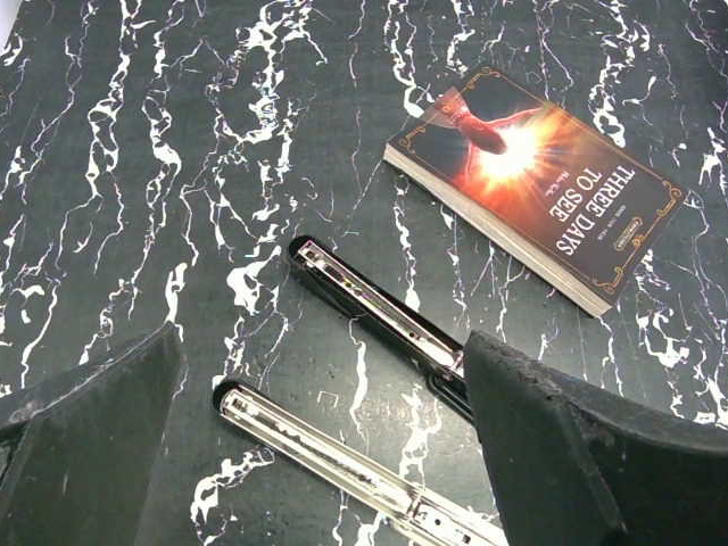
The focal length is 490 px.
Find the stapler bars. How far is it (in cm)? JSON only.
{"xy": [327, 398], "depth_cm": 34.2}
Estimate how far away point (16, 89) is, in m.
0.444
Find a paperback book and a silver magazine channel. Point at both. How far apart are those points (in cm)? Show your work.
Paperback book: pixel (546, 188), depth ≈ 39.4 cm
Silver magazine channel: pixel (354, 462), depth ≈ 30.9 cm
Gap in the image plane ≈ 24.7 cm
Depth gap = 39.4 - 30.9 = 8.5 cm
Total distance = √(gap in the image plane² + depth gap²) = √(24.7² + 8.5²) = 26.1 cm
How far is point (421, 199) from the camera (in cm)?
40.2
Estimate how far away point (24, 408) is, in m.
0.085
